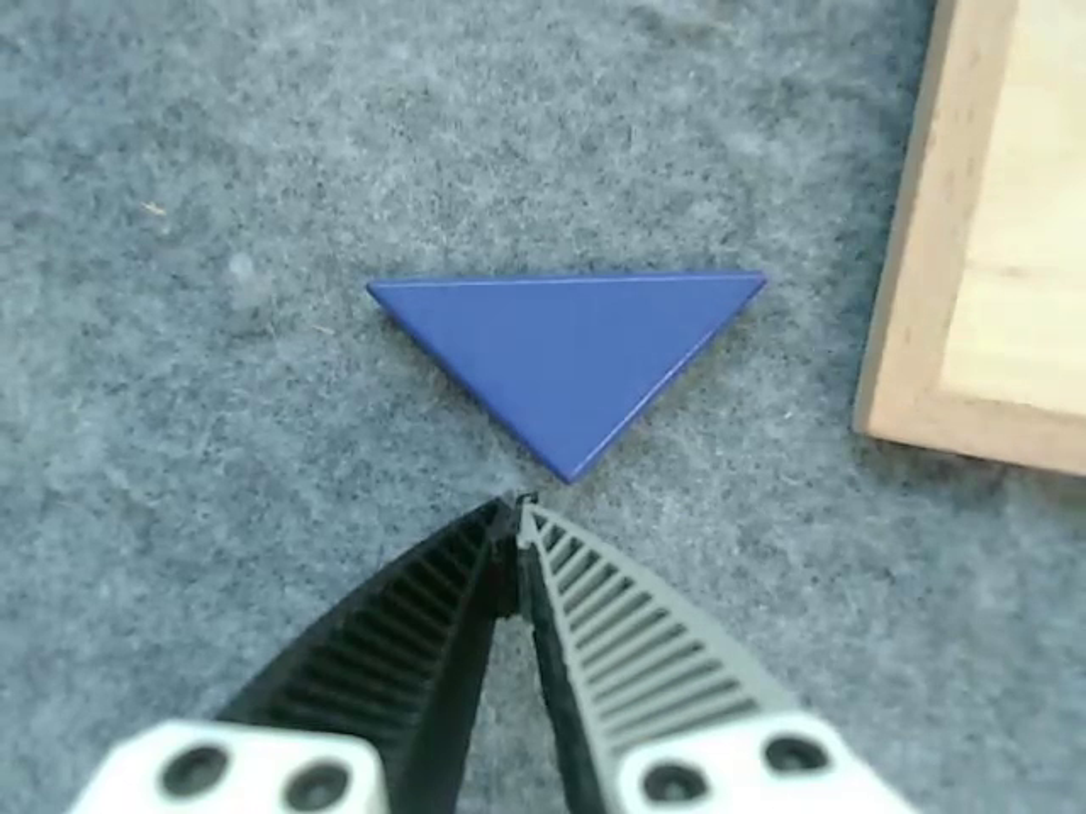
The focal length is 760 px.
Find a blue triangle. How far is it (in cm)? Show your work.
Pixel: (569, 348)
Endpoints: (565, 276), (569, 482)
Span in the image = √((569 − 565)² + (482 − 276)²) = 206 px
Real span ≈ 3.1 cm
Distance from the camera = focal length × real span ÷ span in the image = 760 × 3.1 ÷ 206 = 11.4 cm
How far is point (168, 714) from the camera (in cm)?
12.8
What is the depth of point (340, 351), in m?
0.13
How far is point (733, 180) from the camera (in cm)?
12.6
